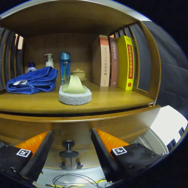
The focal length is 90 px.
what's the real distance the blue bottle at <65, 66> to the folded blue towel at <32, 82>
A rough figure will do. Answer in a sentence. -> The 3D distance between the blue bottle at <65, 66> and the folded blue towel at <32, 82> comes to 24 cm.
Distance of the white pump bottle at <49, 60> from the lens? A rough figure will do. Answer in a sentence. -> From the viewpoint of this photo, the white pump bottle at <49, 60> is 40 cm away.
What's the z-distance of the white sponge at <75, 95> from the camera? A rough figure will do. Answer in a sentence. -> By my estimate, the white sponge at <75, 95> is 18 cm from the camera.
How far back from the lens is the blue bottle at <65, 66>? A rough figure will do. Answer in a sentence. -> The camera's distance to the blue bottle at <65, 66> comes out to 42 cm.
